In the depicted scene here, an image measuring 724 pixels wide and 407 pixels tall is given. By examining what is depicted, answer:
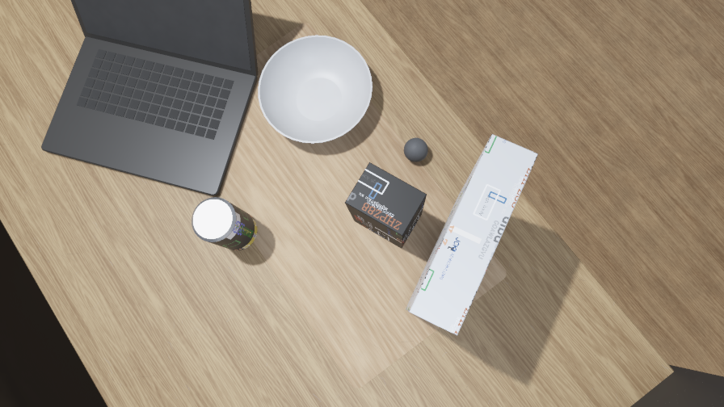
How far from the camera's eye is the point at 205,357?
81.5cm

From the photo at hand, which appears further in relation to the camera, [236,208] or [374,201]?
[236,208]

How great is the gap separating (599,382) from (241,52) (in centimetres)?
77.5

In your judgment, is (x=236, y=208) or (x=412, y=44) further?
(x=412, y=44)

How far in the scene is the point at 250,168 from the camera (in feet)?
2.86

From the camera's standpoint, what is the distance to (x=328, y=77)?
35.03 inches

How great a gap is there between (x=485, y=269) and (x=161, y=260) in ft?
1.89

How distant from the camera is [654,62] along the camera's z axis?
164.1 cm

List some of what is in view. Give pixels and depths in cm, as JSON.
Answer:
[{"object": "ball", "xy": [415, 149], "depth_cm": 81.7}, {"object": "can", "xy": [224, 224], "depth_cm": 73.0}, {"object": "bowl", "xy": [315, 89], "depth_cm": 88.8}, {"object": "laptop", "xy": [158, 89], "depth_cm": 89.9}]

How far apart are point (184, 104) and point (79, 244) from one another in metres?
0.30

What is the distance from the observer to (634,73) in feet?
5.38

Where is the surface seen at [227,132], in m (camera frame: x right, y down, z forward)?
(-0.231, -0.123, 0.875)

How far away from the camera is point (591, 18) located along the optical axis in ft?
5.53

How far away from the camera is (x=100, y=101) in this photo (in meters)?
0.90

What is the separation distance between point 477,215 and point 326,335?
394mm

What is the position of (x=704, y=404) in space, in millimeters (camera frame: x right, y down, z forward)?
(425, 251, 633)

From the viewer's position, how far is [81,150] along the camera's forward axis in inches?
34.94

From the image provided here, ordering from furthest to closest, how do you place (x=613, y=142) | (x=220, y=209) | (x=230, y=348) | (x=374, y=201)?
(x=613, y=142) > (x=230, y=348) > (x=220, y=209) > (x=374, y=201)
